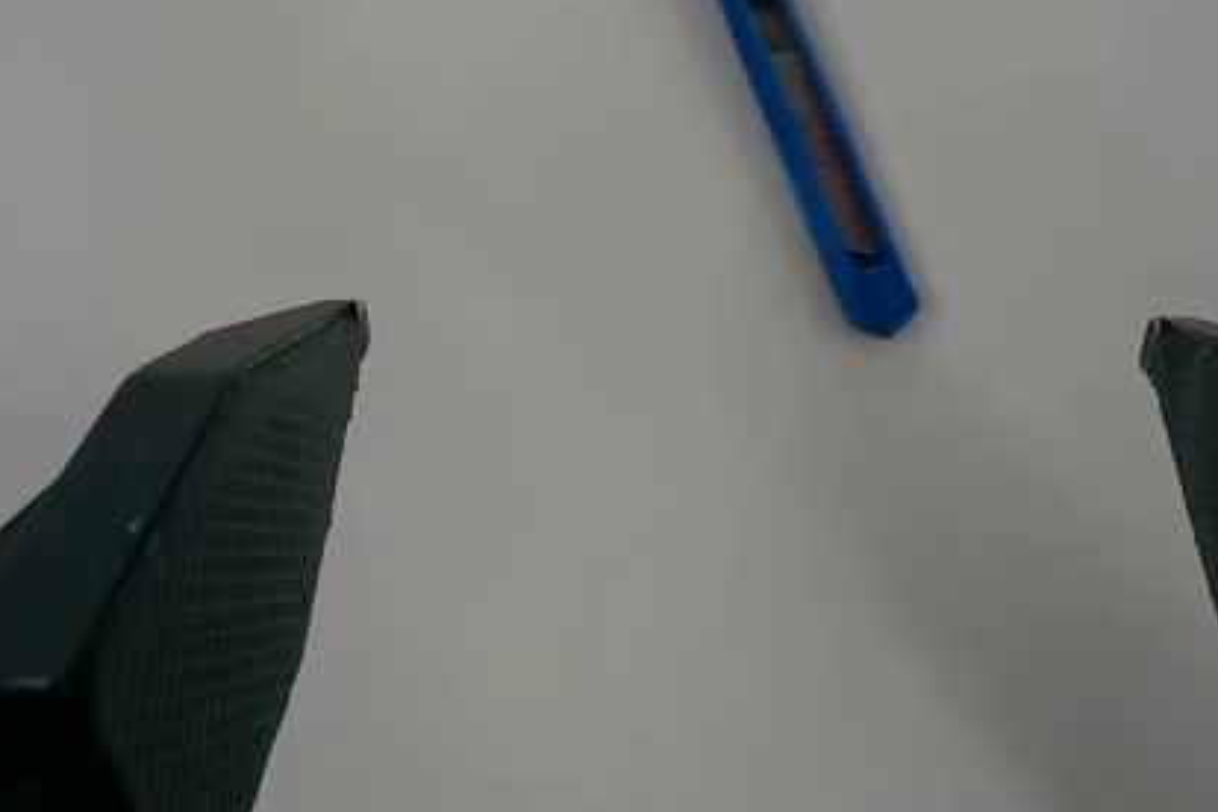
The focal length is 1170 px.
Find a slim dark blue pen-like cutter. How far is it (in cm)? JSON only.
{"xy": [842, 213], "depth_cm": 18.6}
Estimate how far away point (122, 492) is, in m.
0.064
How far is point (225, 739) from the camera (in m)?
0.071
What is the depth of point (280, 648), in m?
0.082
